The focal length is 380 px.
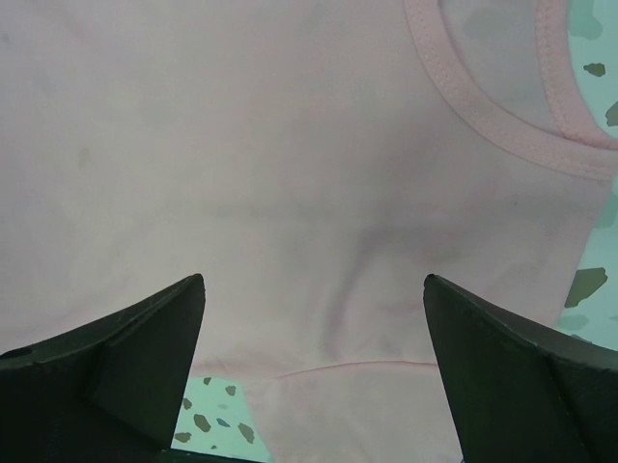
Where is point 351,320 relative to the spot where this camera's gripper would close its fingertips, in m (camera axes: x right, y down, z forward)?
(0.023, 0.034, 0.089)

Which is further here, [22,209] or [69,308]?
[69,308]

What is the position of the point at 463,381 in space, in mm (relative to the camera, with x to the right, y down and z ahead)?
(43, 42, 110)

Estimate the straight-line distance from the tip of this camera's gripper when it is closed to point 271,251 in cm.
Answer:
9.2

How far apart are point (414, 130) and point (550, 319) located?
0.127m

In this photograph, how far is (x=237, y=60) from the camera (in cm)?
20.2

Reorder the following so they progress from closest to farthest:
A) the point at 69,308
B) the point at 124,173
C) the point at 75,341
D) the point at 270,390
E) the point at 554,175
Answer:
the point at 75,341 → the point at 554,175 → the point at 124,173 → the point at 270,390 → the point at 69,308

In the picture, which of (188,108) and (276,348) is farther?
(276,348)

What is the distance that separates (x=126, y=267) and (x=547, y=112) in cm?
27.6

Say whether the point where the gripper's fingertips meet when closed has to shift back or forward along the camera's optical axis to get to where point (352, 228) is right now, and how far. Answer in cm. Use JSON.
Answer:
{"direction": "forward", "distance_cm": 6.8}

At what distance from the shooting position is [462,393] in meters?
0.112

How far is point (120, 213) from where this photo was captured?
0.847 feet

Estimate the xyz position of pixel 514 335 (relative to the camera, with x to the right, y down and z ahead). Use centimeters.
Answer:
(4.5, 2.2, 8.5)

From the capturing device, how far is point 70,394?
69mm

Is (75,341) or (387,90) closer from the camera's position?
(75,341)

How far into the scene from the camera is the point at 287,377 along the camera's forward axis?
26.9 centimetres

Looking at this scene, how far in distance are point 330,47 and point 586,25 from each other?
0.363 ft

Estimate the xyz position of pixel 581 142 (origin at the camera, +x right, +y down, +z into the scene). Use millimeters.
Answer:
(122, -44, 173)

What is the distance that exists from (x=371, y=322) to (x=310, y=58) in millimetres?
155

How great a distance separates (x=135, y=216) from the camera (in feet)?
0.839

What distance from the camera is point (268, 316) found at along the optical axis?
0.255 metres

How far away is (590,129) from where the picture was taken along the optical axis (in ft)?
0.558

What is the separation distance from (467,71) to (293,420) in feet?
0.835

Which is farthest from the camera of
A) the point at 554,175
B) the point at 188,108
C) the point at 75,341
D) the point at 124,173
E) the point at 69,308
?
the point at 69,308

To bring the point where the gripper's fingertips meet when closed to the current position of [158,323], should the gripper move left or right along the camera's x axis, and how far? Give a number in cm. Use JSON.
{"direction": "left", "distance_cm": 4.3}

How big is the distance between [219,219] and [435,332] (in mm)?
152

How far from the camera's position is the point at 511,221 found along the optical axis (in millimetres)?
193
